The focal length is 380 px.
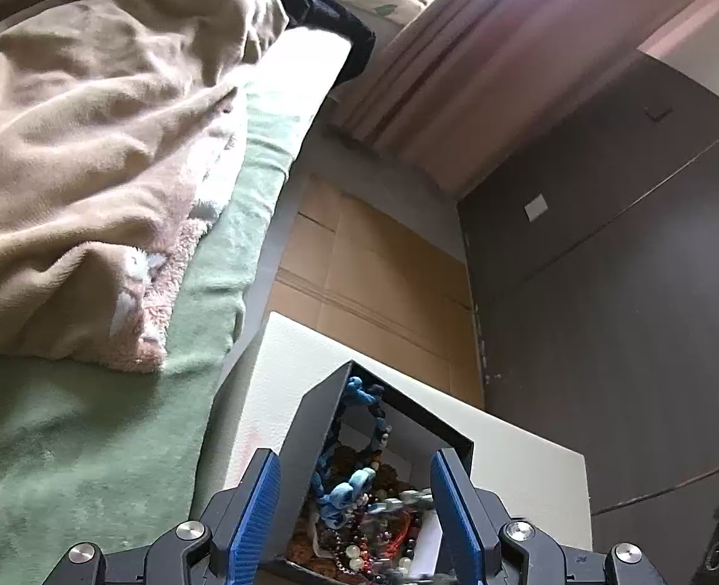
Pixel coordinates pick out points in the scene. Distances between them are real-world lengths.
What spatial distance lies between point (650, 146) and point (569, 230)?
41.3cm

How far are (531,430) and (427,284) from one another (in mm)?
557

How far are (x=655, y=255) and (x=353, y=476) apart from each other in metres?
0.975

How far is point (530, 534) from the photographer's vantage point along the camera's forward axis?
6.6cm

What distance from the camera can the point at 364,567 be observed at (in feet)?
0.555

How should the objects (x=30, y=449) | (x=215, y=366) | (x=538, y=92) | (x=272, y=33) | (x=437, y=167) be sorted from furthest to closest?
1. (x=437, y=167)
2. (x=538, y=92)
3. (x=272, y=33)
4. (x=215, y=366)
5. (x=30, y=449)

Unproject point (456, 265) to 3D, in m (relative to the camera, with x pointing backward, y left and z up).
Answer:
(-1.406, -0.361, 0.108)

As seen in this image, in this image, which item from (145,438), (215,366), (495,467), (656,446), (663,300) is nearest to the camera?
(145,438)

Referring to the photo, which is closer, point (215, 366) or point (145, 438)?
point (145, 438)

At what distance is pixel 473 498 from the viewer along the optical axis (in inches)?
3.23

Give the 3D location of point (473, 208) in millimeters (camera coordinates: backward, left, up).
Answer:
(-1596, -490, 376)

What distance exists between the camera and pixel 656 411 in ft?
1.975

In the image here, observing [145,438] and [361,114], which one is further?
[361,114]

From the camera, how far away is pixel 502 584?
0.180ft

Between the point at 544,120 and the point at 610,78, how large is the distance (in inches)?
14.07

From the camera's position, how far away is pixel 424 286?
3.956 feet

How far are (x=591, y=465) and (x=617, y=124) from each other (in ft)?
3.630

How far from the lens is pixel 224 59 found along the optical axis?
1.136 feet

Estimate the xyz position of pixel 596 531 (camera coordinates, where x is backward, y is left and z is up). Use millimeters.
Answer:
(-572, -508, -471)

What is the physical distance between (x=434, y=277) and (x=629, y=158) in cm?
78.8

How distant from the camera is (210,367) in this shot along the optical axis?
228mm

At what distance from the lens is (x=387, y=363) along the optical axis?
930mm

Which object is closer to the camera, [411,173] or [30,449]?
[30,449]
